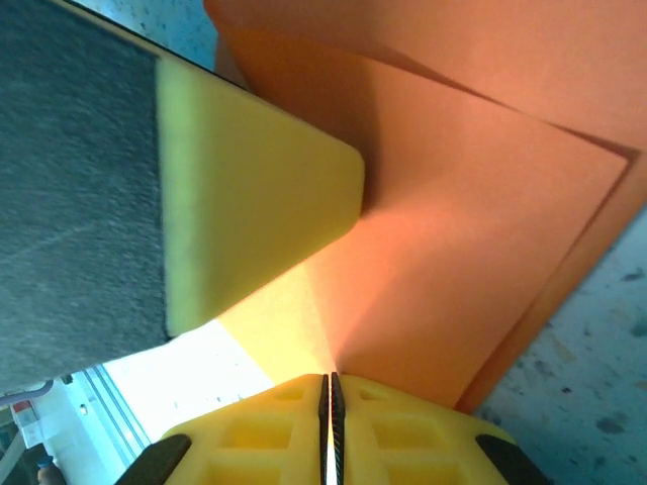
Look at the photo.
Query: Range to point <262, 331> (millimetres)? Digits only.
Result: 117
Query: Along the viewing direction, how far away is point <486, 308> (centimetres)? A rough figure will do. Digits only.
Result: 7
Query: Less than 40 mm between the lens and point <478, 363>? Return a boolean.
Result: False
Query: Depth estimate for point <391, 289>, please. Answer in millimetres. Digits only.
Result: 80
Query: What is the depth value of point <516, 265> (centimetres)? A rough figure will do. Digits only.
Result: 6
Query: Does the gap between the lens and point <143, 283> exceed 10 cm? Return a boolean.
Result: False
